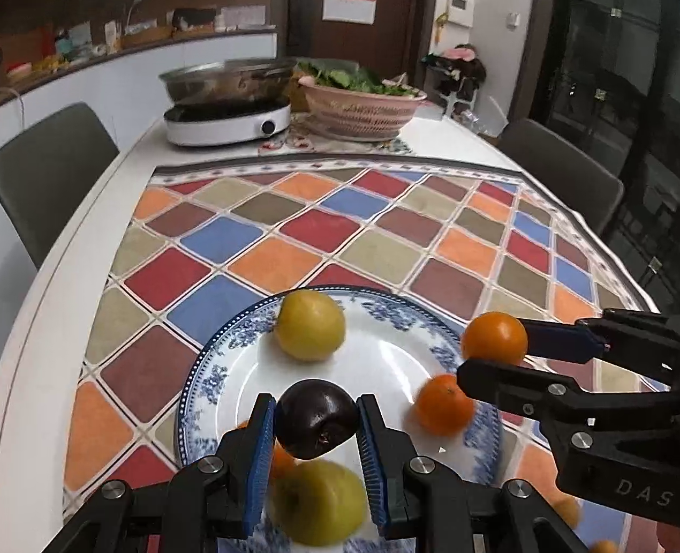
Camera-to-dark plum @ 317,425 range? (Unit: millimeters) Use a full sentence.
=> The depth of the dark plum @ 317,425 is 97 millimetres.
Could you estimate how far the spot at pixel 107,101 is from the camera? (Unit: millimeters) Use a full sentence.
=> Measured from the camera, the spot at pixel 107,101 is 1143 millimetres away.
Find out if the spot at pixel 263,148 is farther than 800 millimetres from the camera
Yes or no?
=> No.
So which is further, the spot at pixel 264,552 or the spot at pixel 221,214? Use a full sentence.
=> Between the spot at pixel 264,552 and the spot at pixel 221,214, the object deeper in the scene is the spot at pixel 221,214.
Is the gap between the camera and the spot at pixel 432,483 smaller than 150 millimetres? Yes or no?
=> Yes.
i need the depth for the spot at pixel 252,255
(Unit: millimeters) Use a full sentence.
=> The spot at pixel 252,255 lies at roughly 311 millimetres from the camera.
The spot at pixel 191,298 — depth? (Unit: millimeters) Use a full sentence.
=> The distance from the camera to the spot at pixel 191,298 is 263 millimetres.
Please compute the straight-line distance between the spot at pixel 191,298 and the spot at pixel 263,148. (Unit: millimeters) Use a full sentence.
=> A straight line from the spot at pixel 191,298 to the spot at pixel 263,148 would be 360 millimetres long.
